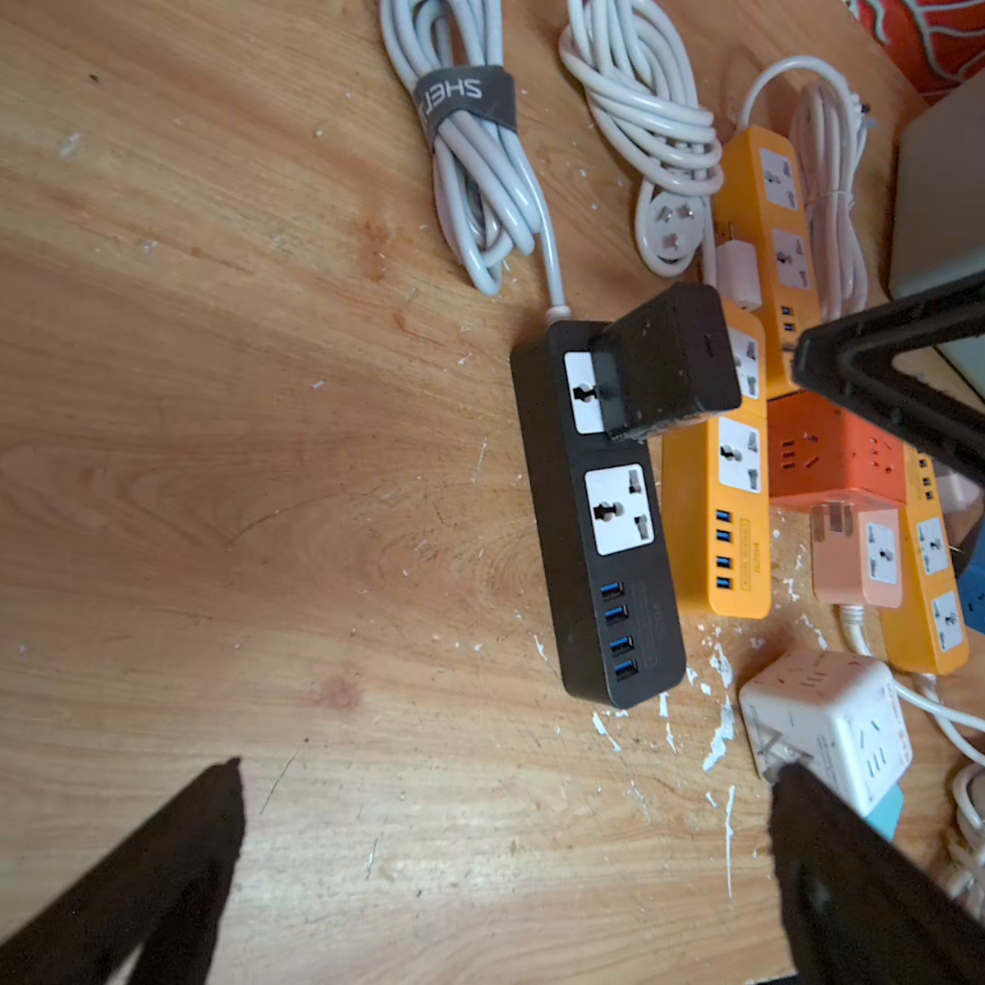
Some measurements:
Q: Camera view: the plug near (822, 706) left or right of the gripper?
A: Right.
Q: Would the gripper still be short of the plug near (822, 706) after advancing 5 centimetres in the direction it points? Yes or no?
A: Yes.
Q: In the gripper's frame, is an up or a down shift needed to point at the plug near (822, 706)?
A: Down.
